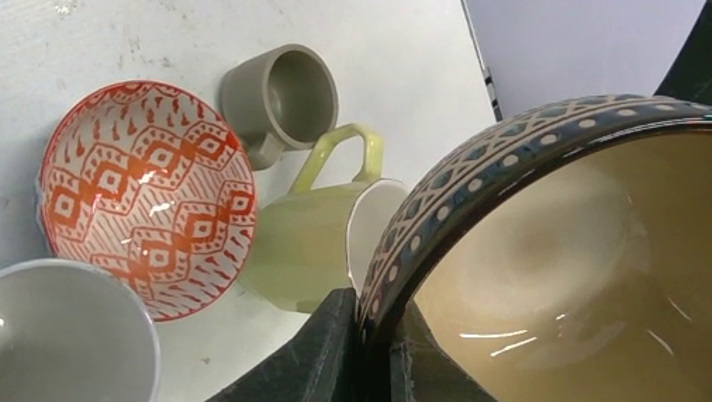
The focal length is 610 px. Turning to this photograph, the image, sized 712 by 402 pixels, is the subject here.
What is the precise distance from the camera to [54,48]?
331 millimetres

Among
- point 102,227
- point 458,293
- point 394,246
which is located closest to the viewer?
point 394,246

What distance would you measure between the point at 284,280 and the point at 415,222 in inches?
10.50

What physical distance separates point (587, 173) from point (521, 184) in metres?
0.06

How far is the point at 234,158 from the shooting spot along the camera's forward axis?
35.0 cm

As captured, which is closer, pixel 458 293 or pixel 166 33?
pixel 458 293

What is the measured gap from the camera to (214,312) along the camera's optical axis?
15.52 inches

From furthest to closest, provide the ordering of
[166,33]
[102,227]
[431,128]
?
[431,128], [166,33], [102,227]

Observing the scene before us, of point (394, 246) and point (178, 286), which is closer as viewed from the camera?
point (394, 246)

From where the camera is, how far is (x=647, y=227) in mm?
159

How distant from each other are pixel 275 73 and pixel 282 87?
13mm

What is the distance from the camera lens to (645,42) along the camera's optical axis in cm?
65.8

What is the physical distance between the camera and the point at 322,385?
0.09 meters

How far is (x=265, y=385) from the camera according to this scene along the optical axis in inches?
3.42

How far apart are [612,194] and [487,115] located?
22.10 inches

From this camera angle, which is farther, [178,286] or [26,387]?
[178,286]

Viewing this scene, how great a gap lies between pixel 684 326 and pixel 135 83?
10.17 inches

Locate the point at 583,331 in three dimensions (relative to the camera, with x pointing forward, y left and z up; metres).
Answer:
(0.172, -0.067, -0.038)

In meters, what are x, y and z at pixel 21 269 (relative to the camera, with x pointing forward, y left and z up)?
(0.212, 0.113, -0.023)

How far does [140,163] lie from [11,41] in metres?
0.08

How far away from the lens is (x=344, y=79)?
512 millimetres

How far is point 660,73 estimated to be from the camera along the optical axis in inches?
26.17

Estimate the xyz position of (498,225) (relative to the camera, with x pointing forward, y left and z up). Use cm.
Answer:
(16.5, -3.9, -0.7)
